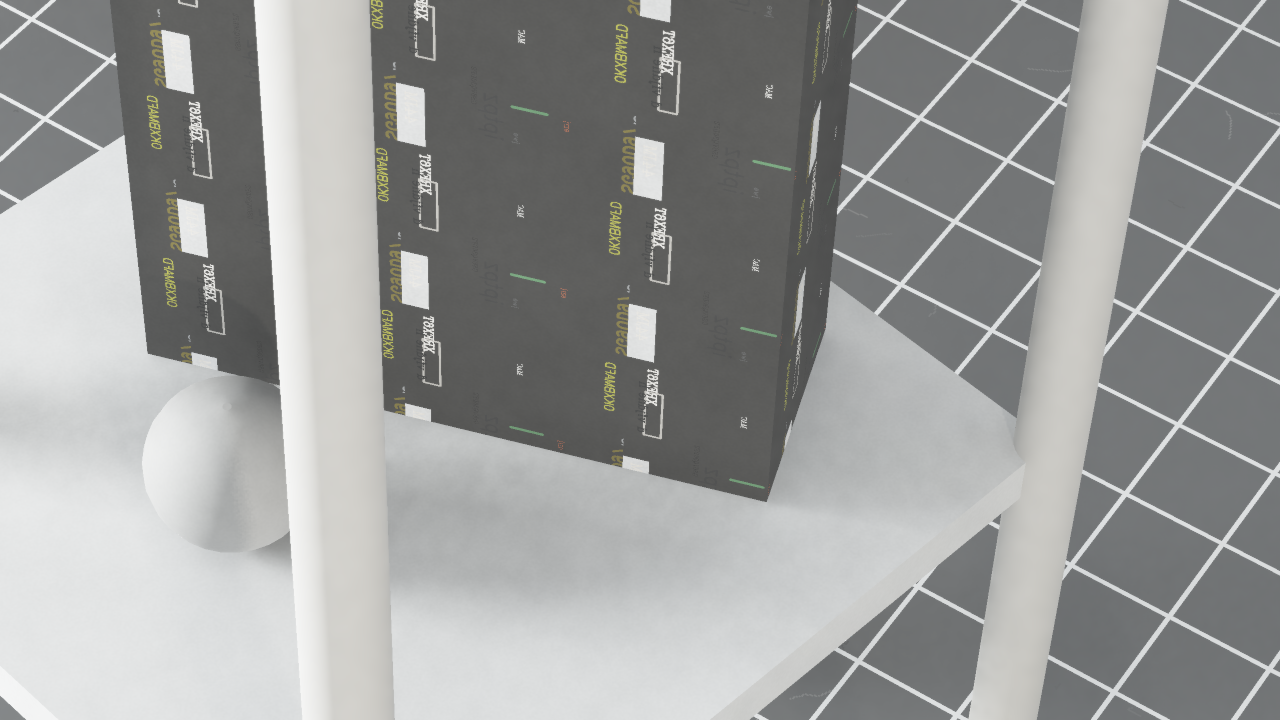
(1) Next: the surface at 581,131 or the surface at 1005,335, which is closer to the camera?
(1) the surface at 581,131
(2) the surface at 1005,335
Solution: 1
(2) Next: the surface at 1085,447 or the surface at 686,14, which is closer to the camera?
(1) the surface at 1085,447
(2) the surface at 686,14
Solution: 2
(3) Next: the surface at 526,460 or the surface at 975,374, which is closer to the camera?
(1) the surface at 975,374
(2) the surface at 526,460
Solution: 2
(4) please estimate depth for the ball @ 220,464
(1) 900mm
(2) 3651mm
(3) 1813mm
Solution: 1
